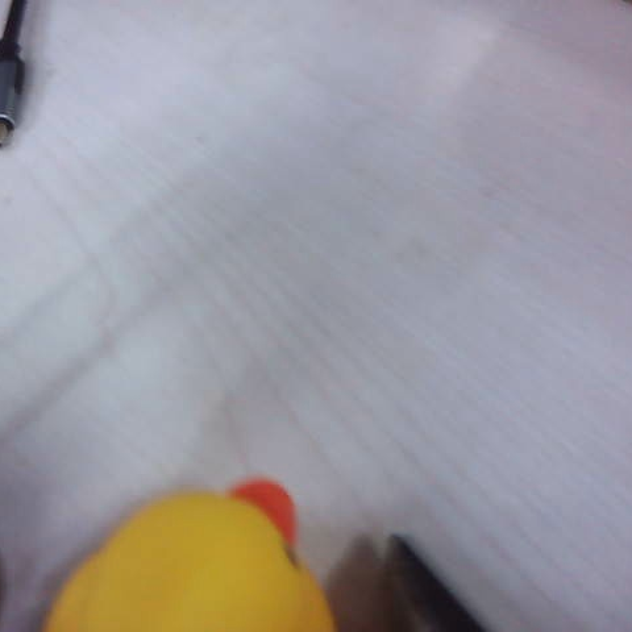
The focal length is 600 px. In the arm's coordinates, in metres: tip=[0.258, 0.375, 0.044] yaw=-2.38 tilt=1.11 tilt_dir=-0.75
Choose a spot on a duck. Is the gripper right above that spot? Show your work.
Duck: at (202, 558)
Where the gripper would land: (197, 547)
Offset right in the image ≈ 0.004 m
Offset up in the image ≈ -0.004 m
Image right, in the arm's axes = (cos(yaw), sin(yaw)) = (cos(-2.38), sin(-2.38)) = (-0.724, -0.690)
Image up, in the arm's axes = (-sin(yaw), cos(yaw)) = (0.690, -0.724)
Move = offset right * image right + offset up * image up = 0.004 * (-0.724, -0.690) + (-0.004) * (0.690, -0.724) = (-0.006, 0.000) m
New position = tip + move = (0.258, 0.375) + (-0.006, 0.000) = (0.252, 0.375) m
Distance to move = sqrt((-0.006)^2 + 0.000^2) = 0.006 m
Lined up (within 0.02 m)? 0.006 < 0.02, so yes
